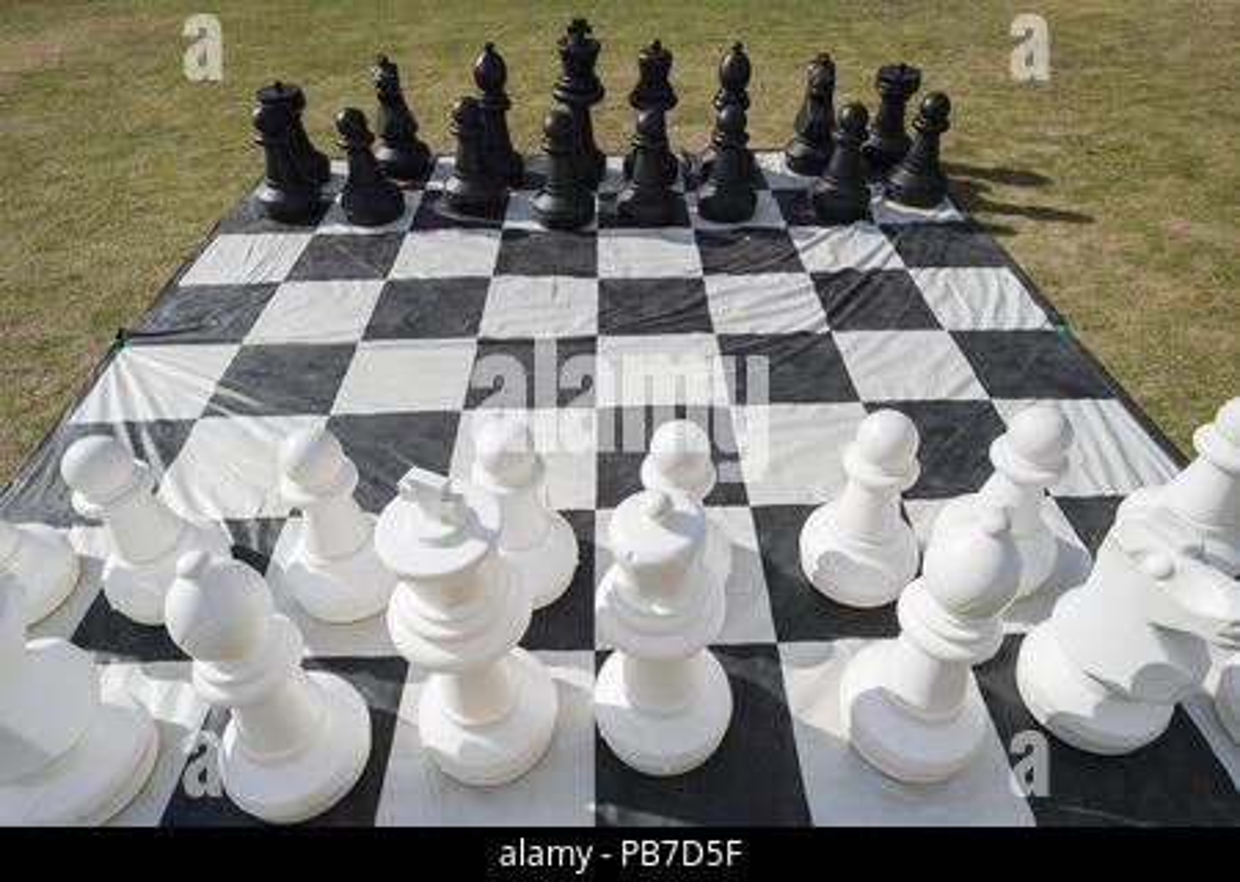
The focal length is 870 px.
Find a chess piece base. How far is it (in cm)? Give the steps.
Pixel: (1081, 701)
Edges: (1018, 660), (1147, 742)
Span in the image = √((1147 − 1018)² + (742 − 660)²) = 153 px
Real span ≈ 24.9 cm
Distance from the camera = focal length × real span / span in the image = 870 × 24.9 / 153 = 141.6 cm
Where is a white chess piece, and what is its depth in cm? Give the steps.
Pixel: (464, 629)
Edges: (422, 469), (505, 781)
Span in the image = √((505 − 422)² + (781 − 469)²) = 323 px
Real span ≈ 46.8 cm
Distance from the camera = focal length × real span / span in the image = 870 × 46.8 / 323 = 126.1 cm
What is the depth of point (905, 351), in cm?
225.8
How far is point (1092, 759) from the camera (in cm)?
142.0
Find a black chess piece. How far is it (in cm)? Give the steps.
Pixel: (582, 97)
Edges: (574, 20), (591, 186)
Span in the image = √((591 − 574)² + (186 − 20)²) = 167 px
Real span ≈ 54.7 cm
Distance from the camera = focal length × real span / span in the image = 870 × 54.7 / 167 = 285.0 cm
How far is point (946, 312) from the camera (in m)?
2.409
